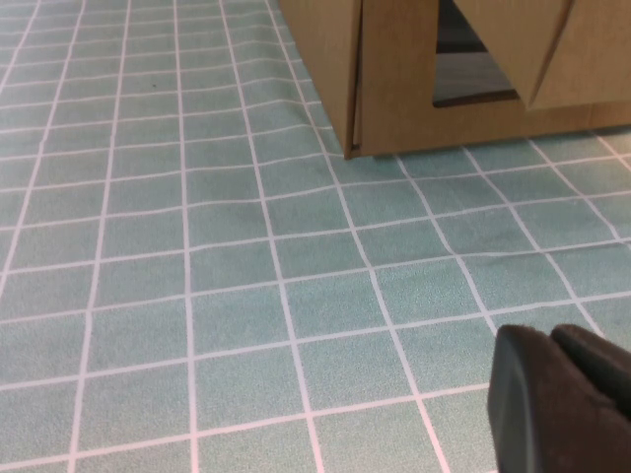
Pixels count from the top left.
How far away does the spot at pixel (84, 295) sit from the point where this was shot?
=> About 303 mm.
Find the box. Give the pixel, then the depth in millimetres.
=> (394, 80), 344 mm
